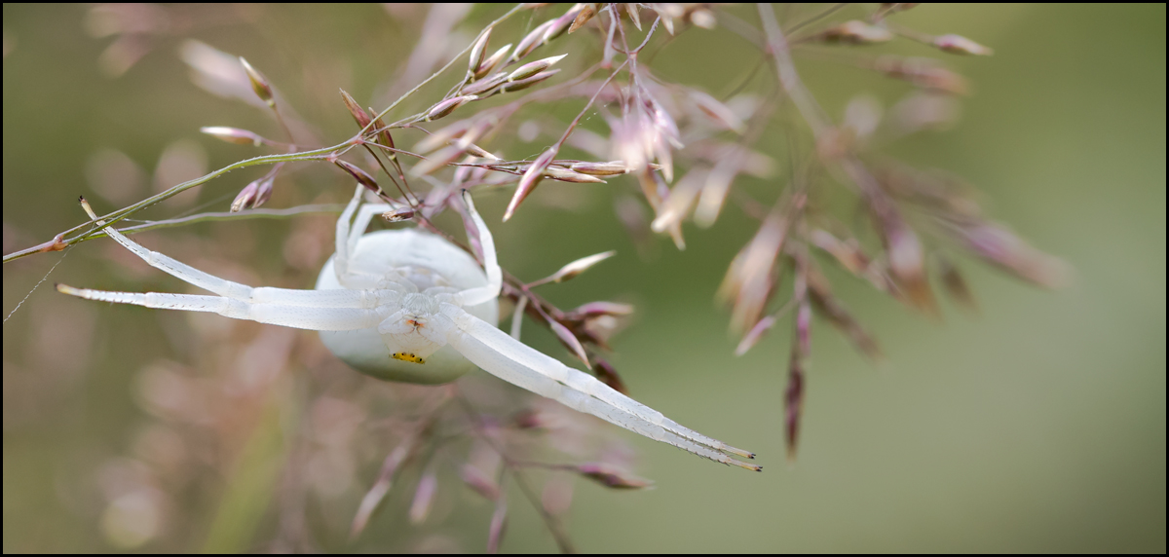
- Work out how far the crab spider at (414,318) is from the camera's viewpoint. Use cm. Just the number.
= 3.0
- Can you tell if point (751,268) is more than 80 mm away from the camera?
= no
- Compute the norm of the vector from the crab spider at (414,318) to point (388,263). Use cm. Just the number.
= 0.4
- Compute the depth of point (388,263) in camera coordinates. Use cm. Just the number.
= 3.3
